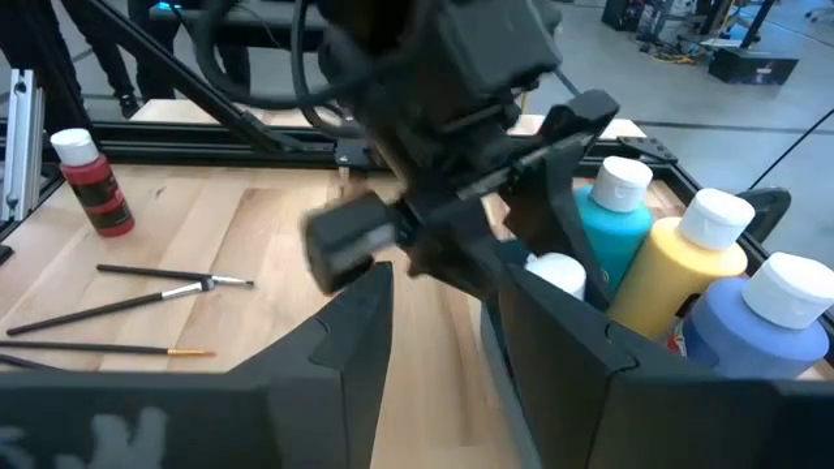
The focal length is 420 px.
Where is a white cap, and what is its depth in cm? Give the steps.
Location: (789, 288)
Edge pixels: (765, 317), (819, 263)
Apparent size = sqrt((819 - 765)^2 + (317 - 263)^2) = 76 px
Actual size: about 3.2 cm
Distance = focal length * actual size / apparent size = 420 * 3.2 / 76 = 17.7 cm
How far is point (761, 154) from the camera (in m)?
2.541
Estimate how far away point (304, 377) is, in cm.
5.7
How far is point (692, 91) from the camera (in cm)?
328.2
